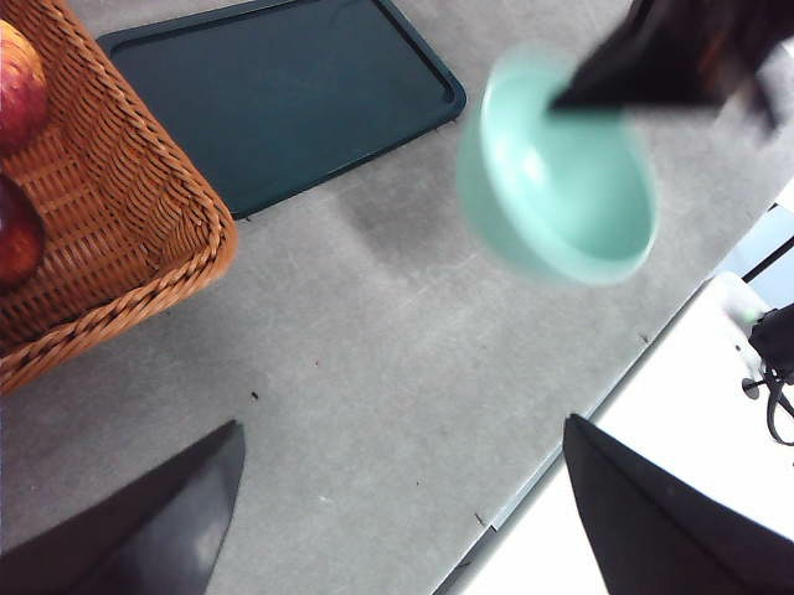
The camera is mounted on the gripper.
- With pixel x increasing to the right, is the red apple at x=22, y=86's x-coordinate minus the image centre's x negative or positive? Format: JSON
- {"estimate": "negative"}
- I want to add a text label beside the red apple on its side away from the gripper. Should it go to the right or left of the red apple? Format: JSON
- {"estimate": "left"}
- When adding a border on one side to centre the wicker basket at x=142, y=232, which side is left without a border, left or right? Format: JSON
- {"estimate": "right"}
